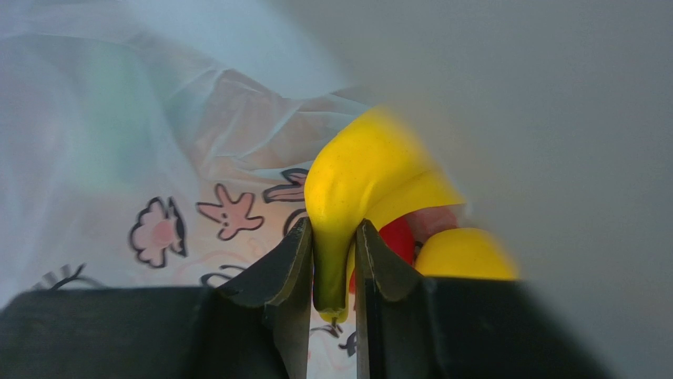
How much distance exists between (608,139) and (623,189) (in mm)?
39

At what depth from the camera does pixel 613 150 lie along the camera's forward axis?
0.812 feet

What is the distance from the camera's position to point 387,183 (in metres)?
0.165

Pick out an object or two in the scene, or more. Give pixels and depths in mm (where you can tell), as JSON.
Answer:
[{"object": "bag", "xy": [118, 142]}, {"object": "banana", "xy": [355, 181], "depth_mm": 153}]

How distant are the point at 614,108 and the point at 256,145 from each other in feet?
0.904

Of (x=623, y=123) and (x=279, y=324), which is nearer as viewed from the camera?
(x=279, y=324)

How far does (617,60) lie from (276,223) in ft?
0.934

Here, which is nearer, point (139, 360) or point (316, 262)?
point (139, 360)

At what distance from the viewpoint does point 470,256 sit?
259 mm

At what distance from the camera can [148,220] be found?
321 millimetres

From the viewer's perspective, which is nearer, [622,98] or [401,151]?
[401,151]

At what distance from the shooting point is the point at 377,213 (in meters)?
0.175

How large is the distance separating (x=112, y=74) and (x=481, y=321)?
0.356 metres

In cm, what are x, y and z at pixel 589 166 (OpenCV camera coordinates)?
(19.4, -1.6, 25.3)

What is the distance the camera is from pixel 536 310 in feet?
0.105

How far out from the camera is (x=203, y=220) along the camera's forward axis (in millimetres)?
310

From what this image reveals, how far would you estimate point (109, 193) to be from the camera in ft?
1.076

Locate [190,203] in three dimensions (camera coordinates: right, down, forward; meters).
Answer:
(-0.132, 0.014, 0.313)
